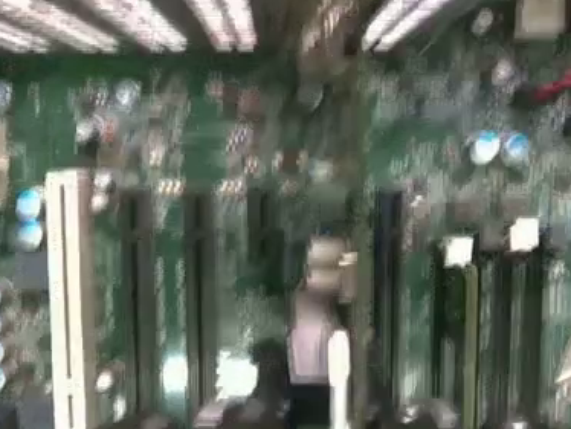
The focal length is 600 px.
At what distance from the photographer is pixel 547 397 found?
0.671ft

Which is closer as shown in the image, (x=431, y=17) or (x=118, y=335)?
(x=431, y=17)

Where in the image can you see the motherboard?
(176, 135)

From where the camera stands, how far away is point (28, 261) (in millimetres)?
193

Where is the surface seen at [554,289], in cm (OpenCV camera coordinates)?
(9.0, 2.5, 20.1)

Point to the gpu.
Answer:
(332, 400)

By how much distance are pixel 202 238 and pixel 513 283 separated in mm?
102

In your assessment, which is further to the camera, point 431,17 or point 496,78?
point 496,78

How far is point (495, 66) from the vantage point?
0.19m

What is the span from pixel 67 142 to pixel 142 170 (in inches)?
1.01

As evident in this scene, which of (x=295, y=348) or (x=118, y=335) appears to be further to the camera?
(x=118, y=335)

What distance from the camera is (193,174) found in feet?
0.64

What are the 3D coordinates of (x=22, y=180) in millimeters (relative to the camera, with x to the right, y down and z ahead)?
(-86, -11, 194)

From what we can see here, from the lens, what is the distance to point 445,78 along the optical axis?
19.2 centimetres

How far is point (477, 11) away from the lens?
181mm

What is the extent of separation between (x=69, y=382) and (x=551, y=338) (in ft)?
0.52

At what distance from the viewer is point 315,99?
19.0 cm

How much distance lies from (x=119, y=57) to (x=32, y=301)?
0.09 metres

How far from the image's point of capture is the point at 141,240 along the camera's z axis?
19.6cm
